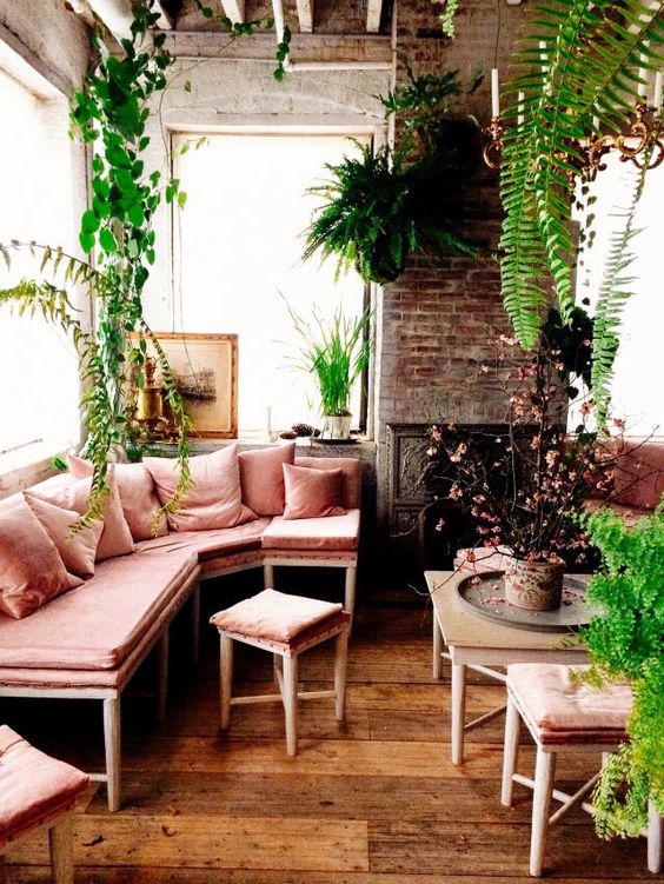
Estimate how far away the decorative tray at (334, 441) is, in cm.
487.9
